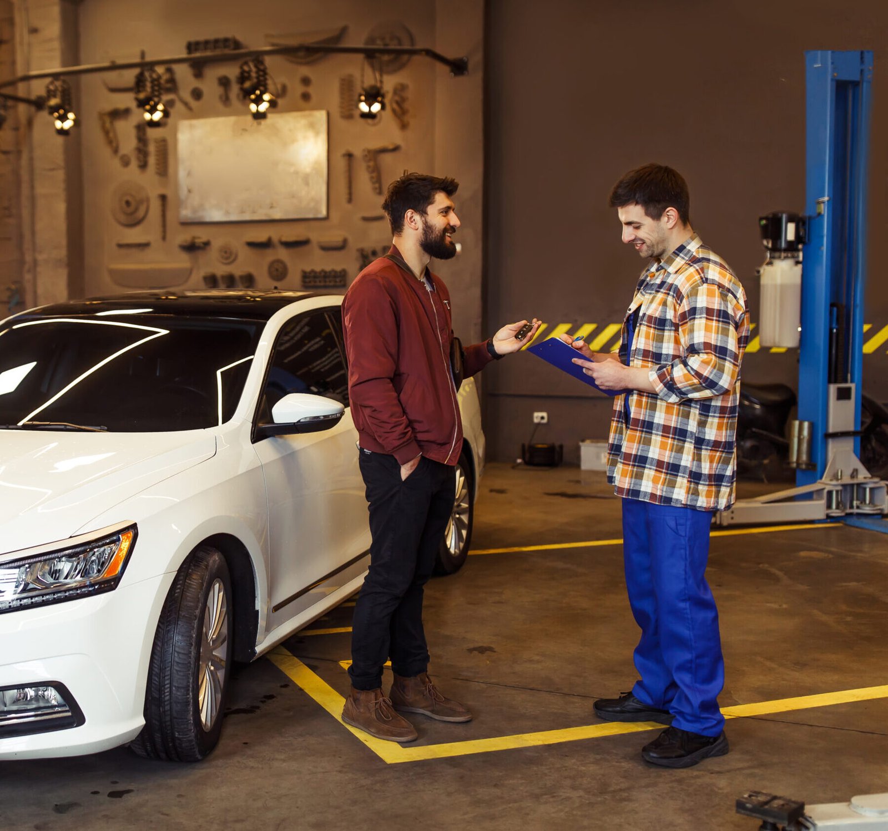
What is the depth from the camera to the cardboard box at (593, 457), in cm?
850.8
